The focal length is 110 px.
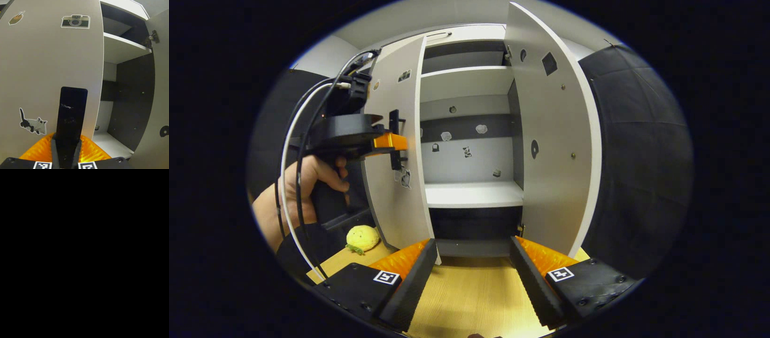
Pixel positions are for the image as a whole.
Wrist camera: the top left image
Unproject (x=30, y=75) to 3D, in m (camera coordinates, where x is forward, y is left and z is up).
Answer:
(0.146, 0.080, 0.016)

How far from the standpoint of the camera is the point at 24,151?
0.14 meters

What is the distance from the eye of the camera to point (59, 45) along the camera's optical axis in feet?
0.52

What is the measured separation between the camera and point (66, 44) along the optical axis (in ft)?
0.53

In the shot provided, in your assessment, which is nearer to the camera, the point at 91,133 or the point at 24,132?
the point at 24,132

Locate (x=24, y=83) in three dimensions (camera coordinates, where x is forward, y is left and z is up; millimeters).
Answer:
(143, 90, 3)

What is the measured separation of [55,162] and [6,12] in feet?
0.94

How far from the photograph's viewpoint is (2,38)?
0.13 meters

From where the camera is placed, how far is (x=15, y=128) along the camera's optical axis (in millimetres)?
137

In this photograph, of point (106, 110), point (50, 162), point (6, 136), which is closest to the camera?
point (50, 162)

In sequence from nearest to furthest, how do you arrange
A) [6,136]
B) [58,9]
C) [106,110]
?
[6,136] → [58,9] → [106,110]

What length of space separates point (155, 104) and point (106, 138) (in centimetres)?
29.4

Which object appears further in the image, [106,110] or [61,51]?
[106,110]

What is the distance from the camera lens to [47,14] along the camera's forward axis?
0.15 meters

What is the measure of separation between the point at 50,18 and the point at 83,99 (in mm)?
172

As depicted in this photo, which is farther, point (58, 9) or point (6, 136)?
point (58, 9)

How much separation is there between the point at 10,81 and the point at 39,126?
9.5 cm

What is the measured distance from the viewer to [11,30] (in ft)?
0.44

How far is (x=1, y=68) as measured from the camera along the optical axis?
0.13 meters

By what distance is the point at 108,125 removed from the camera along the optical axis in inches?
19.95

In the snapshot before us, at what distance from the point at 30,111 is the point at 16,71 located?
7.6 cm

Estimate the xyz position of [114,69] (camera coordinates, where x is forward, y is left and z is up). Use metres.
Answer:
(0.512, -0.150, 0.084)

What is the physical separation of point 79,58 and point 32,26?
108 mm
